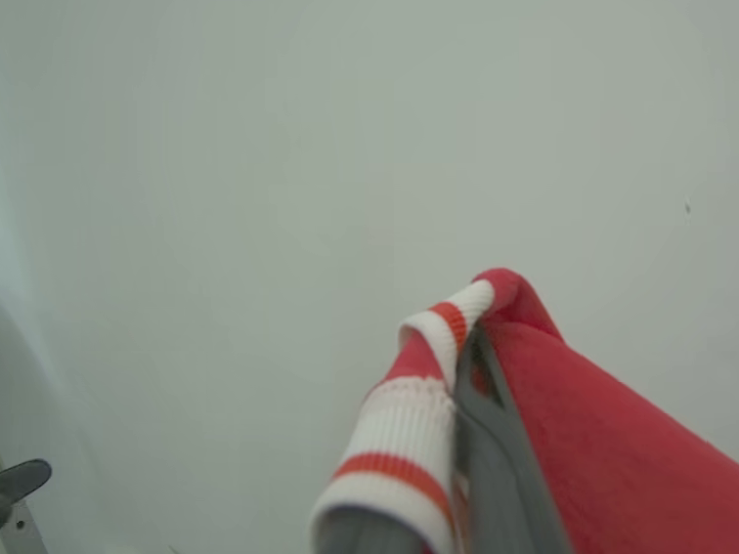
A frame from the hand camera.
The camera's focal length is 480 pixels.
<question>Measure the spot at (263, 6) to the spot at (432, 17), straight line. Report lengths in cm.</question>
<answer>About 21.6 cm.</answer>
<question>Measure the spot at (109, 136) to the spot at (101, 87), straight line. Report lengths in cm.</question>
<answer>About 6.7 cm.</answer>
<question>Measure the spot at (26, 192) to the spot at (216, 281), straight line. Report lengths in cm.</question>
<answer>About 40.3 cm.</answer>
